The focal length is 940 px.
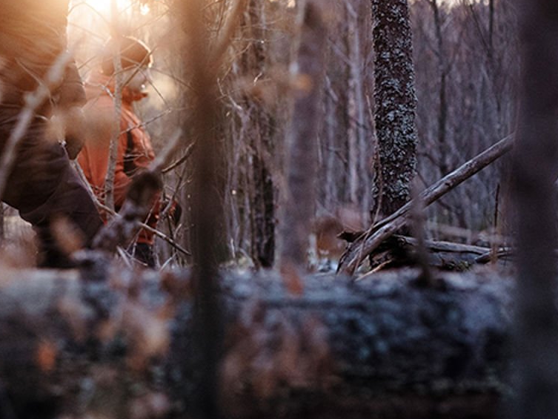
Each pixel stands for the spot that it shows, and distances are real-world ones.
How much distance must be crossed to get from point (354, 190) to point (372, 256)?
25.6 feet

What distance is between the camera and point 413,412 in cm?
168

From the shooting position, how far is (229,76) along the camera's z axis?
504cm

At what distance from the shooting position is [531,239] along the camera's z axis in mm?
1110

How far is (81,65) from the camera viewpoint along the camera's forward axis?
371cm

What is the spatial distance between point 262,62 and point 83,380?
4927 millimetres

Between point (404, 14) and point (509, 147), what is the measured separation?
29.6 inches

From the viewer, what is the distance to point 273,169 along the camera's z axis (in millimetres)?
2625

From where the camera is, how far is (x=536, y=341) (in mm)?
1085

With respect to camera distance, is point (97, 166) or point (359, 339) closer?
point (359, 339)

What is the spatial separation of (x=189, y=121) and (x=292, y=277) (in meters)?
0.53

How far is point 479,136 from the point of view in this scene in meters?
14.3

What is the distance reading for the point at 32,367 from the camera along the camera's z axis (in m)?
1.57

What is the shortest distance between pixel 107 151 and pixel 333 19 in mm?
3349

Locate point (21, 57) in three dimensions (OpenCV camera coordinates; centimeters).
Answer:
(-91, -54, 326)

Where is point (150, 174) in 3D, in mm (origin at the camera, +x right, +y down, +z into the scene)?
(-257, -70, 1878)

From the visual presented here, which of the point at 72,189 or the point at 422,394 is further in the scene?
the point at 72,189

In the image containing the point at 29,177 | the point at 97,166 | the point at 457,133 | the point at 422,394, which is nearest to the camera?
the point at 422,394

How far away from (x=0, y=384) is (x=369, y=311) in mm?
662

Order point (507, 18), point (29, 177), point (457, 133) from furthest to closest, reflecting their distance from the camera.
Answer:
1. point (457, 133)
2. point (507, 18)
3. point (29, 177)

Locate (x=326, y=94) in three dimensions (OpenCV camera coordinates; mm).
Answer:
(531, -1355, 11350)

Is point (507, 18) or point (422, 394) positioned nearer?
point (422, 394)

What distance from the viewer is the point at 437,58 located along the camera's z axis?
44.4 feet
